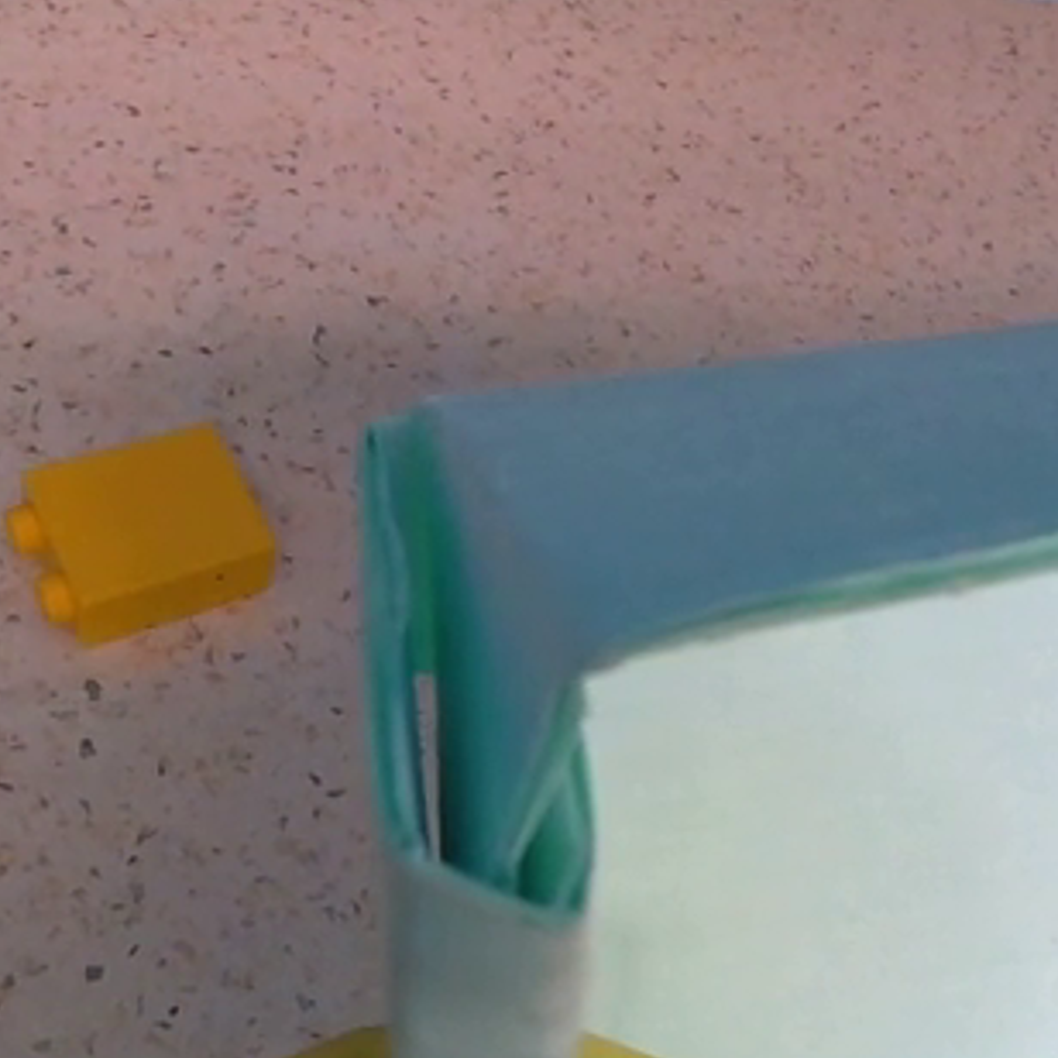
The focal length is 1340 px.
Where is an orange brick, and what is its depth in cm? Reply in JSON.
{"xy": [149, 537], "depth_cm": 24.5}
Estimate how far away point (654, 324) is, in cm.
33.1
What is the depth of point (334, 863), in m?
0.24
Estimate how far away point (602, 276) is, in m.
0.34
